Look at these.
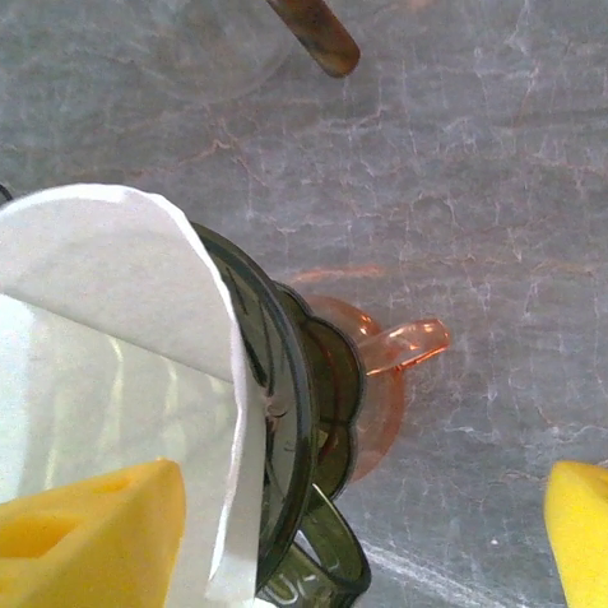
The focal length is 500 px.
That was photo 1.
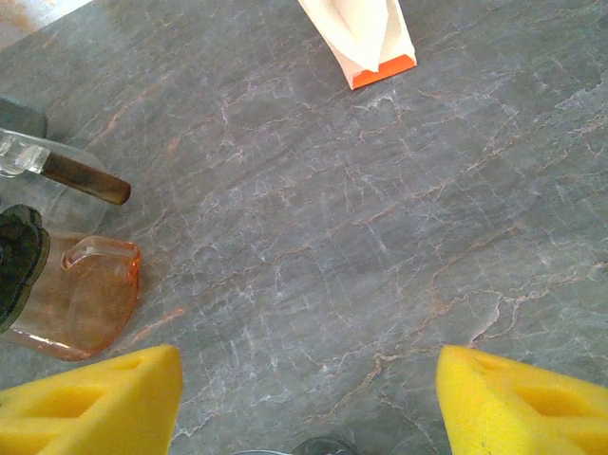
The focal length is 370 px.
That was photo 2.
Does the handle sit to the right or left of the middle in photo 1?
Right.

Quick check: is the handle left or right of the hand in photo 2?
Left.

